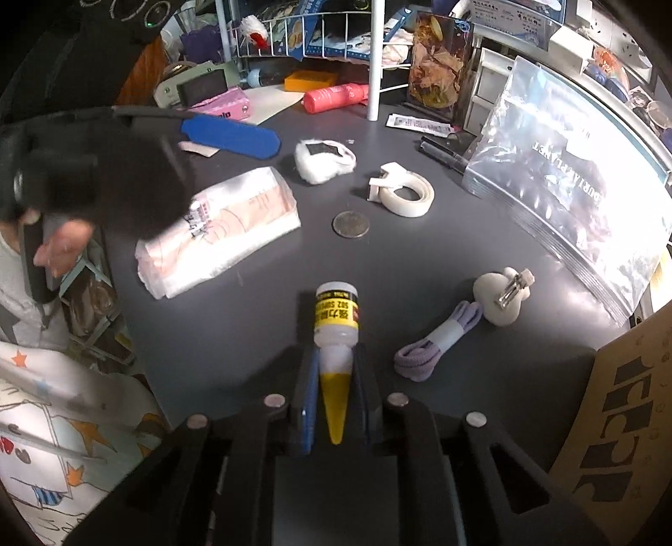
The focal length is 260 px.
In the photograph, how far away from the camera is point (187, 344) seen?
0.452ft

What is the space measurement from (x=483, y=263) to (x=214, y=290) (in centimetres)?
18.5

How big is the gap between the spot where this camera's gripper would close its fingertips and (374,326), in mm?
27

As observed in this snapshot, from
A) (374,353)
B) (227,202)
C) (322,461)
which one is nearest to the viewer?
(322,461)

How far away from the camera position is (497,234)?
175mm

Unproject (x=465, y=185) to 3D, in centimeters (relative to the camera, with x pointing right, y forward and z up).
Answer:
(11.8, 19.9, 8.9)

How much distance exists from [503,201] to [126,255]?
342 mm

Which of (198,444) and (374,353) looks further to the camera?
(374,353)

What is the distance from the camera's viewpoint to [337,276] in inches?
6.25

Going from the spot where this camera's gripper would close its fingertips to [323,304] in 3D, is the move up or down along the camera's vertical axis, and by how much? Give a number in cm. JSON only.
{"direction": "up", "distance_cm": 2.7}

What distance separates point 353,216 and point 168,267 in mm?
135

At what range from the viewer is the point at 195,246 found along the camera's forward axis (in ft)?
0.498

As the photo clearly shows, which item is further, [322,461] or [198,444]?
[322,461]

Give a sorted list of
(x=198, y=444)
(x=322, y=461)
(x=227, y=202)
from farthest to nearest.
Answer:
(x=227, y=202) → (x=322, y=461) → (x=198, y=444)

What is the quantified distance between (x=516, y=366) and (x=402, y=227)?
0.404ft

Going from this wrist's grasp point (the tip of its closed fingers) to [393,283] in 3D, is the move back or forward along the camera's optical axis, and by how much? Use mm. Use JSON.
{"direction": "forward", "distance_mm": 26}

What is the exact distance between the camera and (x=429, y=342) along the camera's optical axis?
0.128 metres

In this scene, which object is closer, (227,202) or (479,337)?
(479,337)

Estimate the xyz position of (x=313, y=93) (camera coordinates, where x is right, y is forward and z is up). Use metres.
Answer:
(-0.027, 0.258, 0.239)

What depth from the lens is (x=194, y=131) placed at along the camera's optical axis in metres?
0.099

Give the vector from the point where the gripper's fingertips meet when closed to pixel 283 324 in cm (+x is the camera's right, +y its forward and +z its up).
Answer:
(-3.1, 1.5, 1.3)

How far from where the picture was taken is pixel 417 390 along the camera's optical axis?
122mm

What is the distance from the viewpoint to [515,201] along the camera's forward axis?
0.578 ft

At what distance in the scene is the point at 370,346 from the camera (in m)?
0.136

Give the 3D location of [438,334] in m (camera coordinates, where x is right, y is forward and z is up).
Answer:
(0.056, 0.130, -0.027)

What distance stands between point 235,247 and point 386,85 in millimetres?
290

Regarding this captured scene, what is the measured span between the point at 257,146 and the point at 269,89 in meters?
0.337
